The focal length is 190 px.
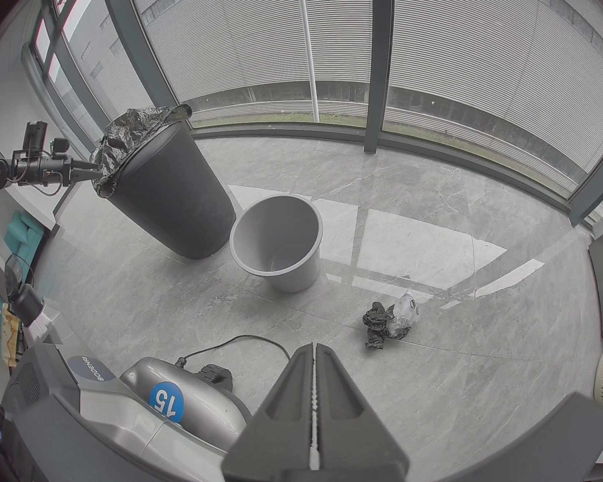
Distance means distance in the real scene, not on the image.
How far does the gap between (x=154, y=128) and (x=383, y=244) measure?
81.6 cm

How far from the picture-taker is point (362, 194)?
0.76 meters

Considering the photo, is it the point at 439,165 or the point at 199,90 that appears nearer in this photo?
the point at 439,165

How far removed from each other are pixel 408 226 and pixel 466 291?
31.8cm

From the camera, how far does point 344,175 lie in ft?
2.75

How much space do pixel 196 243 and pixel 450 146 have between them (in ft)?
4.29

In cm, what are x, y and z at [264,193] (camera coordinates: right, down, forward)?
(-17.1, -22.0, 85.4)

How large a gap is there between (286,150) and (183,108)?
2.069 feet

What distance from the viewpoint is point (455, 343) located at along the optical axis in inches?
16.65

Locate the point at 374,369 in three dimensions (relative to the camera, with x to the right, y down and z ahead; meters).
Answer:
(0.204, 0.366, 0.443)

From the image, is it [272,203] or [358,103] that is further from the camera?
[358,103]

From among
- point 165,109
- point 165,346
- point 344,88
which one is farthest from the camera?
point 344,88

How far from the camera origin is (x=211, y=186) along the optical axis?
59.4cm

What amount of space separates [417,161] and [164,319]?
136.2 cm

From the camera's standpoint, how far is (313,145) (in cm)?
99.7

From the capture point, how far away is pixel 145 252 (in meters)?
0.81

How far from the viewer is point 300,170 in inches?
35.46

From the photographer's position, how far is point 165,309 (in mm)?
639

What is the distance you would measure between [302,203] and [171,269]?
665 millimetres

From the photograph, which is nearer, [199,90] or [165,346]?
[165,346]

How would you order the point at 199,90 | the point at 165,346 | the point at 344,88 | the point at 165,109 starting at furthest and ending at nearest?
the point at 199,90
the point at 344,88
the point at 165,346
the point at 165,109

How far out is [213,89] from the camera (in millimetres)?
991

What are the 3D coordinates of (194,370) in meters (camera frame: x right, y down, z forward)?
(-0.371, 0.435, 0.508)
